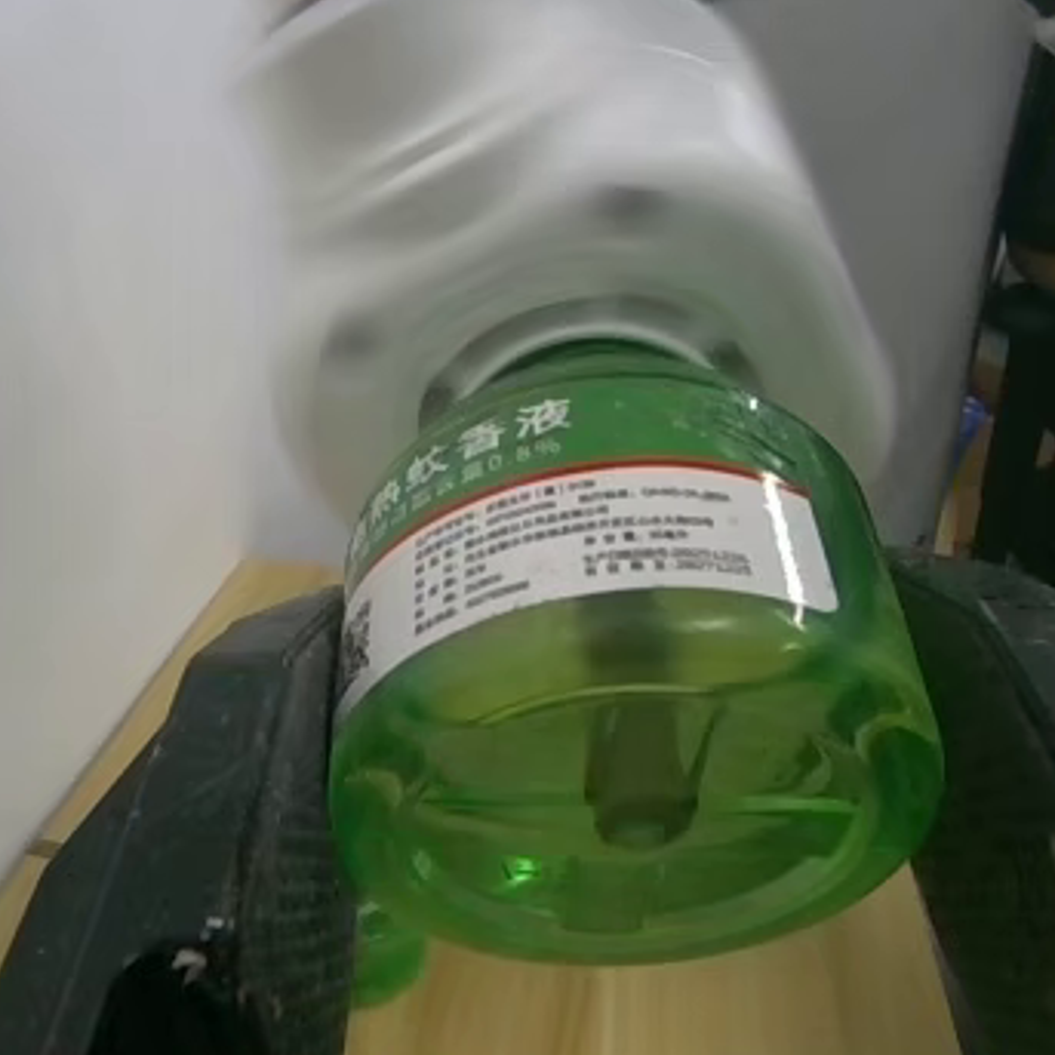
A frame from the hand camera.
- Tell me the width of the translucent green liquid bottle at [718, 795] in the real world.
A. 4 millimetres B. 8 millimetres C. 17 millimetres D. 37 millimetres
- D.
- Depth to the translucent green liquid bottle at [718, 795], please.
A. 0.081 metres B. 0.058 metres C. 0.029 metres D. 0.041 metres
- A.
